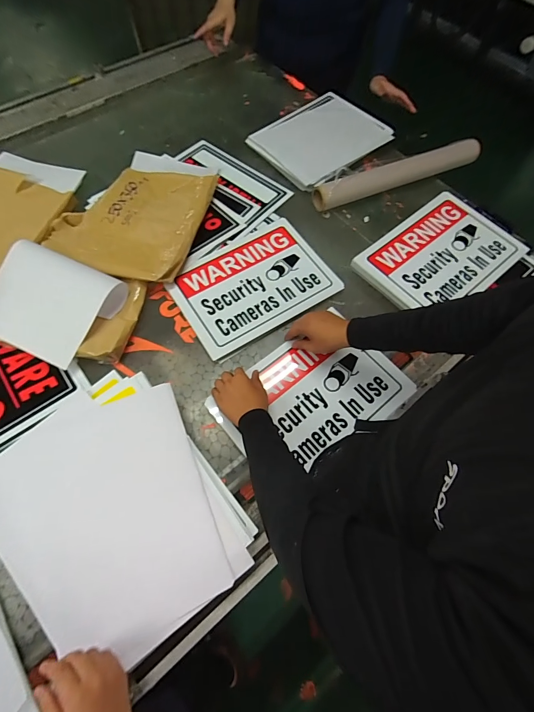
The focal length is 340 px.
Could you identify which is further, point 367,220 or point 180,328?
point 367,220

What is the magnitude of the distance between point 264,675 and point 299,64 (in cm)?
214.9

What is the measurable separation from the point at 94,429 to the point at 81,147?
91.1 centimetres

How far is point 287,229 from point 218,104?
0.601m

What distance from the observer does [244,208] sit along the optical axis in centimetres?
93.2

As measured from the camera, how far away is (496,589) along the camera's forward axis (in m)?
0.156

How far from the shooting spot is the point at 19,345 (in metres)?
0.688

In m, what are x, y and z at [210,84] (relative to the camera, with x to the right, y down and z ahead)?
(-0.192, -0.918, 1.166)

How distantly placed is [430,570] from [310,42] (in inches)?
60.49

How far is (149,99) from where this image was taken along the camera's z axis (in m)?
1.123

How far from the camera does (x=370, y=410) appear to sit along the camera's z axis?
2.267ft

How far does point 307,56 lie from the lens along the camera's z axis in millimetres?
1230

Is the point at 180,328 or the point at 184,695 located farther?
the point at 184,695

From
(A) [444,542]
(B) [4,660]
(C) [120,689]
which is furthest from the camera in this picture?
(B) [4,660]

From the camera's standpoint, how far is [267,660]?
1.209m

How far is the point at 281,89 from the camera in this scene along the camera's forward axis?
1.197m

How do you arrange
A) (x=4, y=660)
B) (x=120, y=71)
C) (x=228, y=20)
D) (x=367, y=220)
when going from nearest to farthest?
(x=4, y=660), (x=367, y=220), (x=228, y=20), (x=120, y=71)

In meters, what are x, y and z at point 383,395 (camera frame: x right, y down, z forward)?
(0.238, 0.082, 0.704)

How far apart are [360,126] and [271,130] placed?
10.92 inches

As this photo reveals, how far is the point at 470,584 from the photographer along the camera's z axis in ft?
0.546

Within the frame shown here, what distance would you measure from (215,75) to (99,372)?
112.3 cm

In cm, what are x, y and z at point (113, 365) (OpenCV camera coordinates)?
(-32.7, 2.1, 73.6)

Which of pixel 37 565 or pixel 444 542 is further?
pixel 37 565
